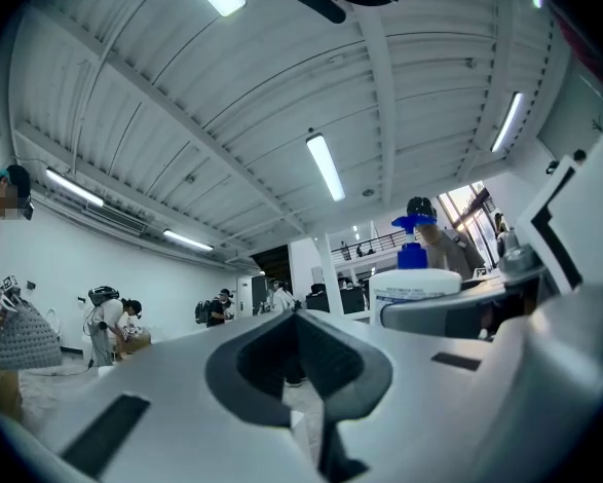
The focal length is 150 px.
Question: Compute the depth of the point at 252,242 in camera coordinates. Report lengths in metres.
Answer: 4.1

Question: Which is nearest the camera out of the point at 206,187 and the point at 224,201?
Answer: point at 206,187

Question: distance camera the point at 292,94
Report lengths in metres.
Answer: 1.1

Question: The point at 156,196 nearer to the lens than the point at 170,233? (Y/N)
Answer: Y

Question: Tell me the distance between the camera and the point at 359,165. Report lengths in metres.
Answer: 2.1

